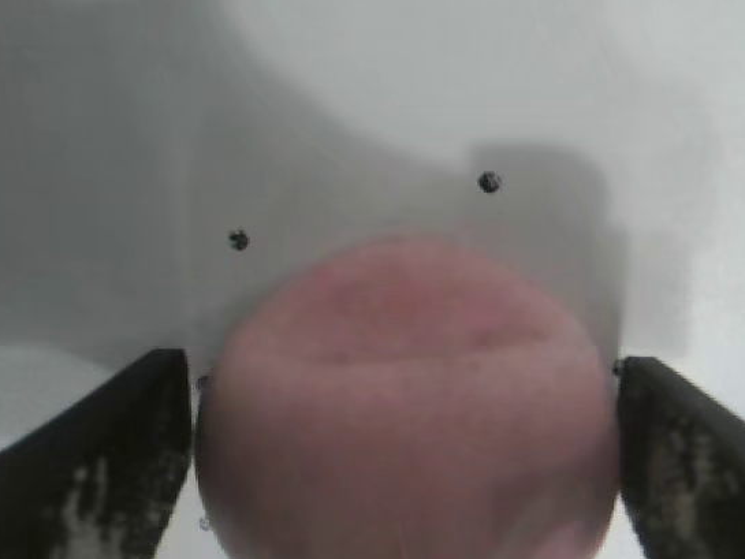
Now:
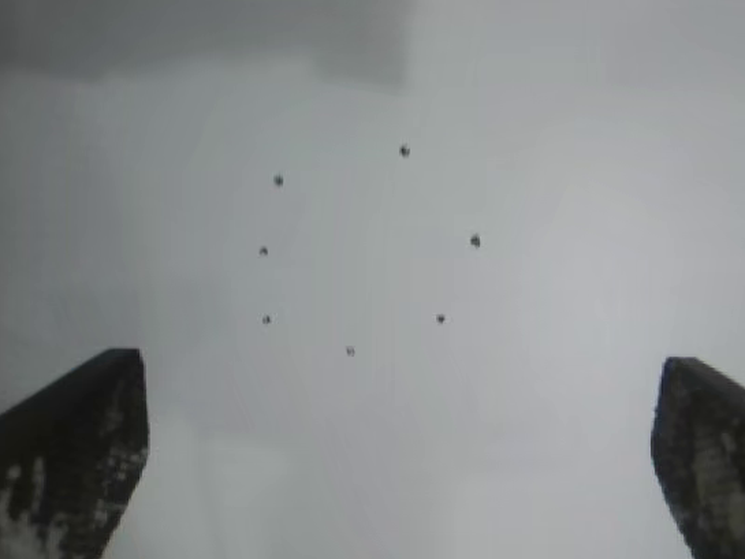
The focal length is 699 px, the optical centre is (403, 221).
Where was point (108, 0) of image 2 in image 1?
out of view
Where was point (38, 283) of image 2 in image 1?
out of view
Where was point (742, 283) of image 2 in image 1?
out of view
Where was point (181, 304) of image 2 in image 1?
out of view
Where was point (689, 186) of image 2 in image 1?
out of view
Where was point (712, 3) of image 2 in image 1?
out of view
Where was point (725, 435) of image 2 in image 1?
on the gripper
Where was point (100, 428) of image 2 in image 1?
on the gripper
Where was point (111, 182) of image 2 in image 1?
out of view
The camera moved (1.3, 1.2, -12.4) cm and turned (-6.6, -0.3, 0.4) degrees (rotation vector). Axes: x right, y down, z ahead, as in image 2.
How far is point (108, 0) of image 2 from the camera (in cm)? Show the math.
Same point in image 1: out of view, so can't triangulate
Depth by eye: about 25.1 cm
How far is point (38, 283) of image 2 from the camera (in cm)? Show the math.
Same point in image 1: out of view, so can't triangulate
Depth by eye: about 27.6 cm
